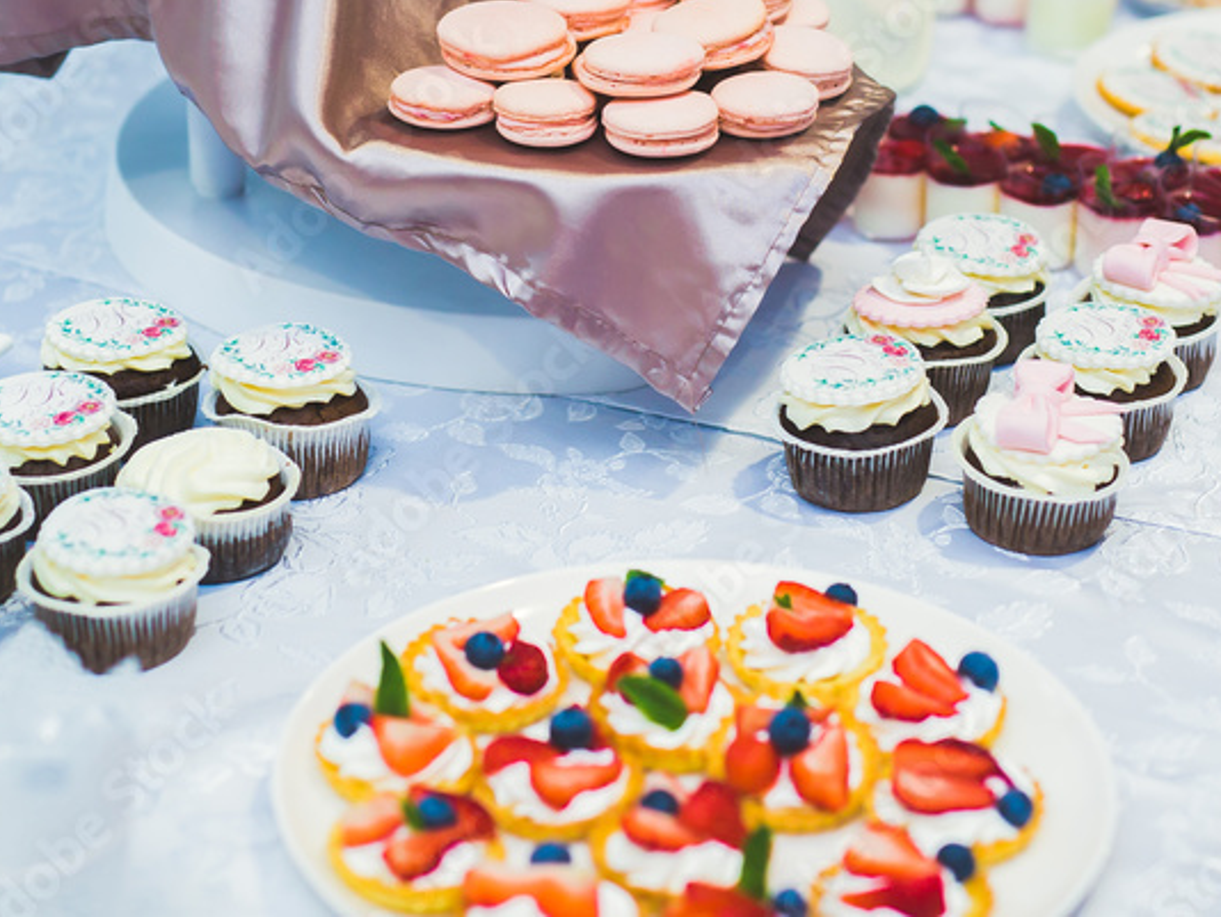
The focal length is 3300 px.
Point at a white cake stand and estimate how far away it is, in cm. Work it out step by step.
Location: (318, 268)
Edges: (113, 177), (634, 387)
Apparent size = √((634 − 113)² + (387 − 177)²) = 562 px
True size ≈ 24.3 cm
Distance from the camera = focal length × true size / apparent size = 3300 × 24.3 / 562 = 142.7 cm
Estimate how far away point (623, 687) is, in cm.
112.8
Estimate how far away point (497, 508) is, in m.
1.305
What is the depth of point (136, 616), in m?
1.191
